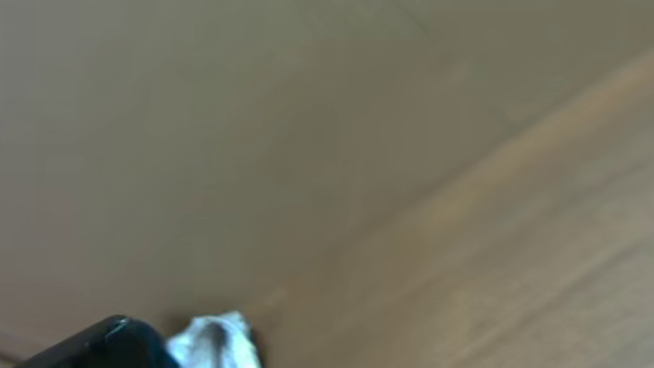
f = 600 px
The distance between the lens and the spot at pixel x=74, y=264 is 94.9 cm.
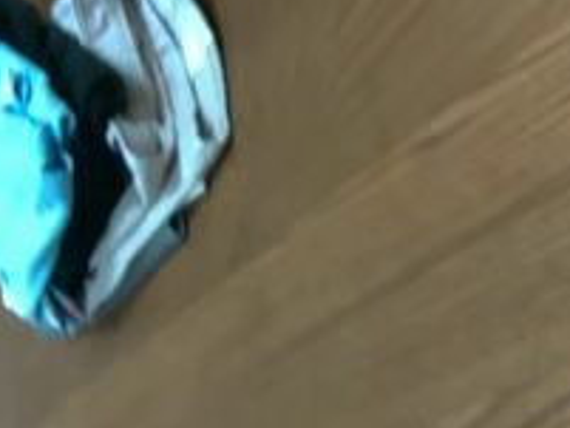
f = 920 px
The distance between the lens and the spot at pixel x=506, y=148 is 47.3 cm.
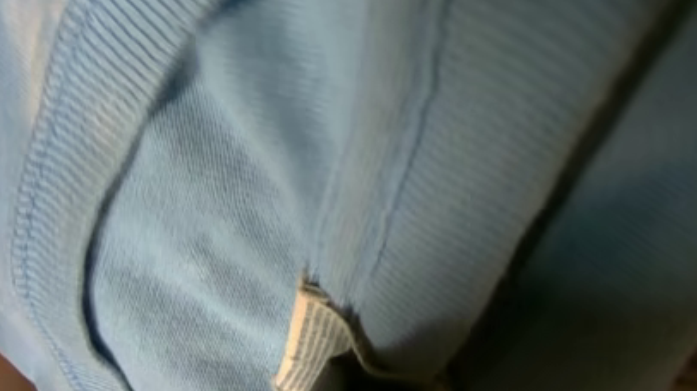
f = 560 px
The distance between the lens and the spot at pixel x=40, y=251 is 9.8 cm.
